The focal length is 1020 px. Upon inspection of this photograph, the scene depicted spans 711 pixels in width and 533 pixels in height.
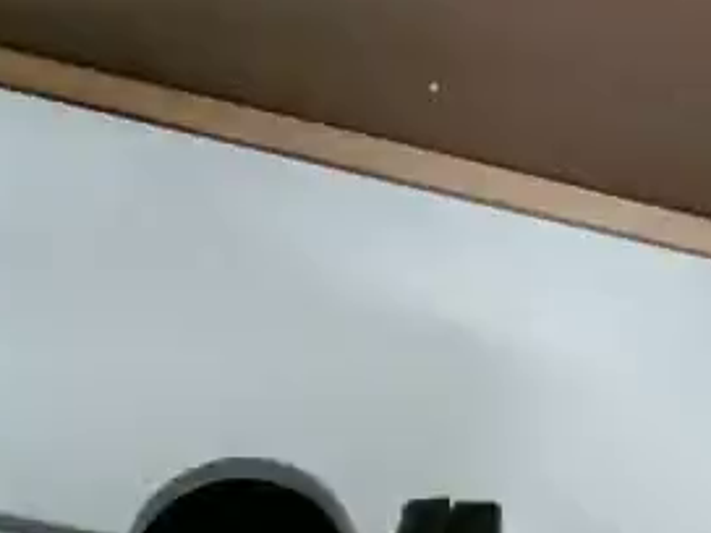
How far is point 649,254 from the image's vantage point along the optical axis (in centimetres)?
24.7

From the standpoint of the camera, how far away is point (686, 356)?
22.9 centimetres

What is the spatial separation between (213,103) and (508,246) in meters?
0.080

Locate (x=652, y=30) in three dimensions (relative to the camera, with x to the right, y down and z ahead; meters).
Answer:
(0.065, -0.052, 0.212)

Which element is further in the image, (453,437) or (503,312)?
(503,312)

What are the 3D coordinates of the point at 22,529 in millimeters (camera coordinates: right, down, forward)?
(-55, 44, 185)

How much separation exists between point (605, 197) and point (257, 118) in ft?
0.291

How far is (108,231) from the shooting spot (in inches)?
8.89

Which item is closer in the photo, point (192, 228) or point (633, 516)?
point (633, 516)

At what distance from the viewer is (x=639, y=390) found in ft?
0.728

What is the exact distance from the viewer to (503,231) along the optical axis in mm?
244

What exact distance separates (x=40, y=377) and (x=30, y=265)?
27mm

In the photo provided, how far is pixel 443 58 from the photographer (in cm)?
23.0

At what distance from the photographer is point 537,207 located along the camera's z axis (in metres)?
0.248

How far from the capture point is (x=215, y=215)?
233 mm

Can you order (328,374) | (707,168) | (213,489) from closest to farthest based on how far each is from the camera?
1. (213,489)
2. (328,374)
3. (707,168)

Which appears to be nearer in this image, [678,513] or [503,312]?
[678,513]

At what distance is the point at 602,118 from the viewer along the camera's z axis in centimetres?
23.4

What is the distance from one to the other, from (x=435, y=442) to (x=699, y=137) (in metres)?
0.096

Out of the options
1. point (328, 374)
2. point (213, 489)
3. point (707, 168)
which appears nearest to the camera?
point (213, 489)

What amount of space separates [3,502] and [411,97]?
0.397 ft

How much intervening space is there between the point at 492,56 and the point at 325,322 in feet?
0.231

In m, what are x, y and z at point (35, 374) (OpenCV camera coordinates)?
(-0.059, 0.020, 0.202)
